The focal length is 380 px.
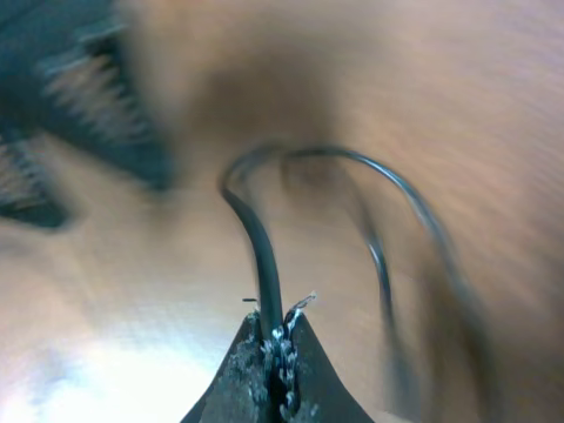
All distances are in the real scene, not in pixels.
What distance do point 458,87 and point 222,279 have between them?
217 millimetres

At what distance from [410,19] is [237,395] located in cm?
33.8

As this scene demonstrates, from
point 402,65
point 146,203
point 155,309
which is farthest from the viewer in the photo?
point 402,65

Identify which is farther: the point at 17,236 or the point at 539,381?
the point at 17,236

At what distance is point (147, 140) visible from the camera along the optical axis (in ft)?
0.470

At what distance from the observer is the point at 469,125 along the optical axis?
0.874 feet

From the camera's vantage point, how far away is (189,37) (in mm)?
342

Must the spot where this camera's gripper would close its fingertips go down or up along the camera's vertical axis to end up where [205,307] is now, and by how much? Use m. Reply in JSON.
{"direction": "down", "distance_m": 0.024}

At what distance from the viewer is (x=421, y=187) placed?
0.250 metres

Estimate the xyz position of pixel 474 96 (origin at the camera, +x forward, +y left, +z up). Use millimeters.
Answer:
(276, -137, 82)

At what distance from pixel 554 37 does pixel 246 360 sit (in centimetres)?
34.3

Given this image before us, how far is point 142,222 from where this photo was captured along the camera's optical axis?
263mm

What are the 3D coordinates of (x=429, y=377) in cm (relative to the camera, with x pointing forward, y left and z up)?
(20.2, -7.7, -8.7)

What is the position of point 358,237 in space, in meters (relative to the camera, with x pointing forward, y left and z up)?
(0.240, -0.048, -0.017)

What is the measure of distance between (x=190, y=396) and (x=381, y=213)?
0.157 metres

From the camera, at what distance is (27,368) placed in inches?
8.96

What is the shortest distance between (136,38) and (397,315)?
32.7 centimetres

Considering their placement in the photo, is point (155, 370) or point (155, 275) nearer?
point (155, 370)

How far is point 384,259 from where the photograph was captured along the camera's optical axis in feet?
0.761

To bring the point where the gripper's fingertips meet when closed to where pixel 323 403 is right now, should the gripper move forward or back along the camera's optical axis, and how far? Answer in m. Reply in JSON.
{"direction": "back", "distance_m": 0.035}

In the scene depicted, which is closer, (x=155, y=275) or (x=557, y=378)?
(x=557, y=378)

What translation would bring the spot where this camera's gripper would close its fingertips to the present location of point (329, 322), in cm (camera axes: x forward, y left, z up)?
(12.5, -3.1, -2.9)

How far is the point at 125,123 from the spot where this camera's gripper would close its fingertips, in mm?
95

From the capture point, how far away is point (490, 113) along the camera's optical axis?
26.9 cm

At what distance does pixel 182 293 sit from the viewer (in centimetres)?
23.7

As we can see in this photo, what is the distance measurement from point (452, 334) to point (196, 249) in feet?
0.522

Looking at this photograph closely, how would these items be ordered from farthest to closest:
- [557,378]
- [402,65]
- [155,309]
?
[402,65]
[155,309]
[557,378]
